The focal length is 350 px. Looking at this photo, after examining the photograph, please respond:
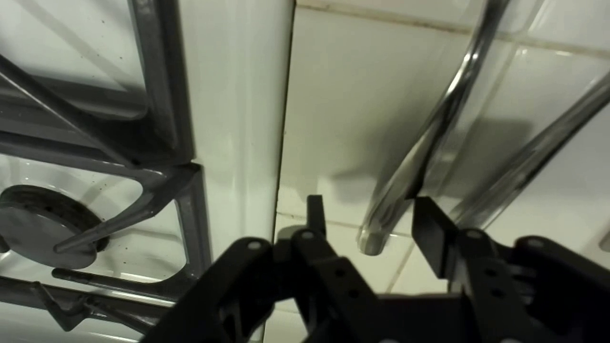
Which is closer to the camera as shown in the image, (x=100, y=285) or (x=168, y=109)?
(x=168, y=109)

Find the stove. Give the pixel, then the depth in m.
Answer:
[238,119], 0.168 m

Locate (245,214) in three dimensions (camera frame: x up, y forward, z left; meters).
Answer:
(-0.025, 0.216, 0.038)

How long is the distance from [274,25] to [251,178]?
8.6 centimetres

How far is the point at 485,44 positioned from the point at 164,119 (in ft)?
0.463

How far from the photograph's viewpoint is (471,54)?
0.129 meters

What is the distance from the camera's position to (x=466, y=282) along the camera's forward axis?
9.5 cm

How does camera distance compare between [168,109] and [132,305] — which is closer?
[168,109]

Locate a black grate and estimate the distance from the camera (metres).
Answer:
[168, 85], 0.156 metres

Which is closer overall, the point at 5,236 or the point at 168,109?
the point at 168,109

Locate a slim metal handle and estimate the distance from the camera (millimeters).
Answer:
(414, 162), 161 millimeters

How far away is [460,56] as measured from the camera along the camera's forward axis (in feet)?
0.428

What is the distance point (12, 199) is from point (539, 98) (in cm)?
32.9

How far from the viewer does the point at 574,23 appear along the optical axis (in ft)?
0.388

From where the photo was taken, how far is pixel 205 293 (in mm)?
94

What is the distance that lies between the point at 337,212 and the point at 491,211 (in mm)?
79

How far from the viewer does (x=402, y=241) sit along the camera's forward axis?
205 millimetres

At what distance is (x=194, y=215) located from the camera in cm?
21.8

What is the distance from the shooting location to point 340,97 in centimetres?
14.9

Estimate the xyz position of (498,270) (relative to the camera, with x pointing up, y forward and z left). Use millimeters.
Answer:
(-27, 97, -53)
